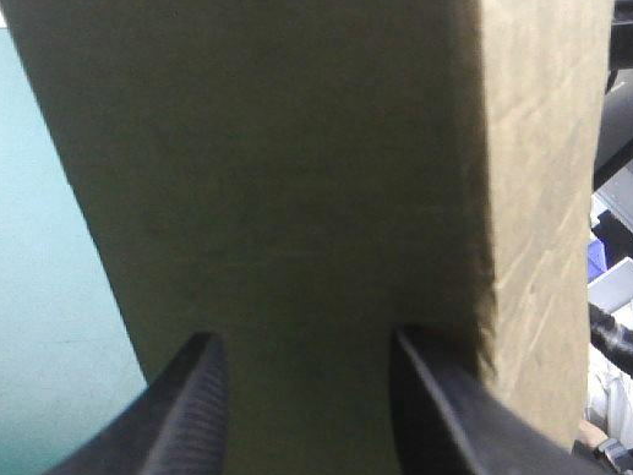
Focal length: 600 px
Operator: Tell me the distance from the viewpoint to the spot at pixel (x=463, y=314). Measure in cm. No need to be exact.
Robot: 11 cm
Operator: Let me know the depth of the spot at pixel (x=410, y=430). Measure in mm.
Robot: 103 mm
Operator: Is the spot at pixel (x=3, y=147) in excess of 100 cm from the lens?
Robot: No
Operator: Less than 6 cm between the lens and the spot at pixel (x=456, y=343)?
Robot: No
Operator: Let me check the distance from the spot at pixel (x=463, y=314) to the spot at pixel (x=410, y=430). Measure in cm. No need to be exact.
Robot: 2 cm
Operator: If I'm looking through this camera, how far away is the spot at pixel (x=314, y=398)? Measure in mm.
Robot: 143 mm
